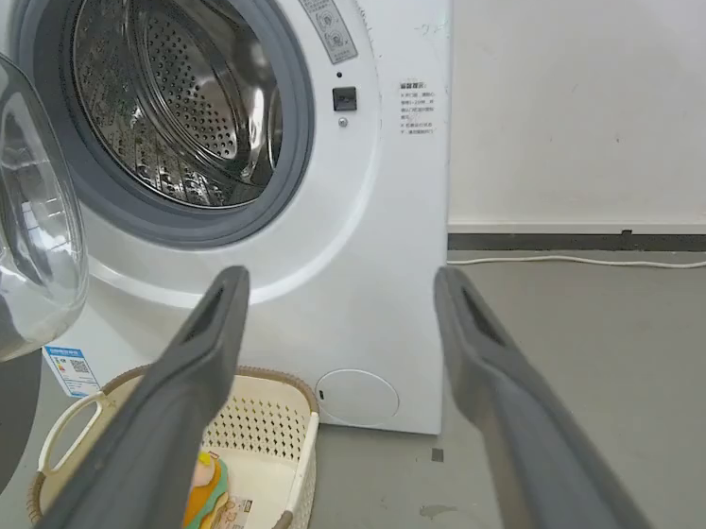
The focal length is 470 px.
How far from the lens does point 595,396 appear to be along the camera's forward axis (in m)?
0.716

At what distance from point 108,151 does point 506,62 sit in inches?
27.68

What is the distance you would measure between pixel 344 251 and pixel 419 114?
163 millimetres

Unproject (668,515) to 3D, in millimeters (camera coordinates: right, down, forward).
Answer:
(370, 295, 559)

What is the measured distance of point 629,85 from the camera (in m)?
0.854

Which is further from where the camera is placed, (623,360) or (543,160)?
(543,160)

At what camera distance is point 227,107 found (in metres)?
0.832

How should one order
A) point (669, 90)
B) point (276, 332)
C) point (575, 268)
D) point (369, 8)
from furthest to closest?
point (575, 268) → point (669, 90) → point (276, 332) → point (369, 8)

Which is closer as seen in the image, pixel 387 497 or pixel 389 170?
pixel 389 170

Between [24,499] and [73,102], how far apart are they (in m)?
0.549

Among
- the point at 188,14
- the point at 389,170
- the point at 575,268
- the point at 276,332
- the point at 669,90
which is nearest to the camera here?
the point at 389,170

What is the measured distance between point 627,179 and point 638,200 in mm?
54

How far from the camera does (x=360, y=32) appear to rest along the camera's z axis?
0.400 metres

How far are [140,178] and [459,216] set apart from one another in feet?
2.220

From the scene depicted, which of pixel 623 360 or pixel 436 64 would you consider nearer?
pixel 436 64

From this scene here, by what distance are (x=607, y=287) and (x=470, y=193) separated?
1.071ft

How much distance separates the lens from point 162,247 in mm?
566

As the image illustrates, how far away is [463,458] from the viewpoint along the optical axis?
2.118 feet

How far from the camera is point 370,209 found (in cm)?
47.0

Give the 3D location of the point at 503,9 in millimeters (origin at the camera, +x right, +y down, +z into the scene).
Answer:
(265, -452, 820)

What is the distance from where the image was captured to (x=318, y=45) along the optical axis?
1.352ft

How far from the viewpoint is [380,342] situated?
564mm

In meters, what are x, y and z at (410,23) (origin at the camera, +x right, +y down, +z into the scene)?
(0.047, -0.197, 0.375)
